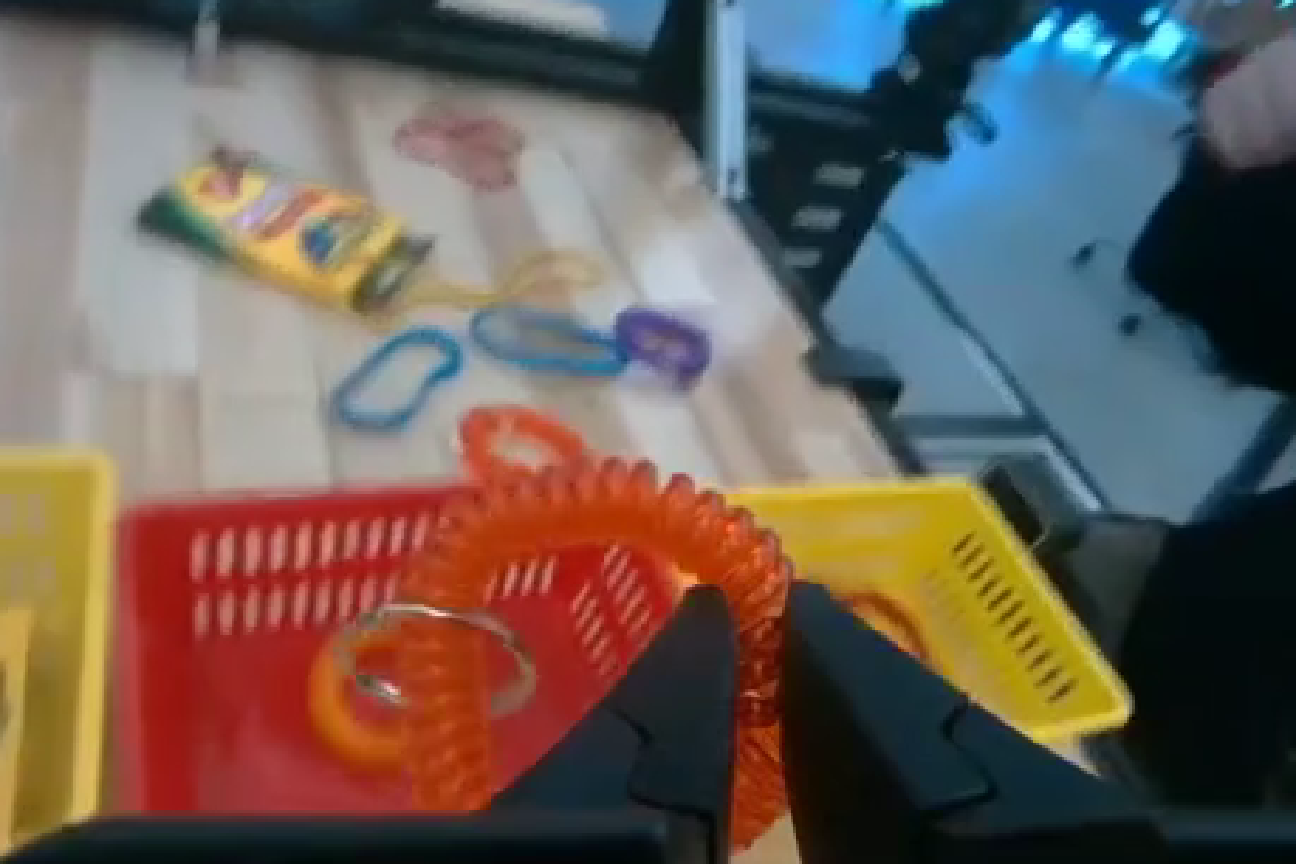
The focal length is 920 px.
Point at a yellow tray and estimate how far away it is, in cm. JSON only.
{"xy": [907, 540], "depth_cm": 38.8}
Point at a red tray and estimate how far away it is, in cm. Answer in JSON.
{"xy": [255, 571], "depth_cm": 27.2}
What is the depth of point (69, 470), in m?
0.248
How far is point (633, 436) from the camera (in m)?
0.420
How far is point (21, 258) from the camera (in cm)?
36.8
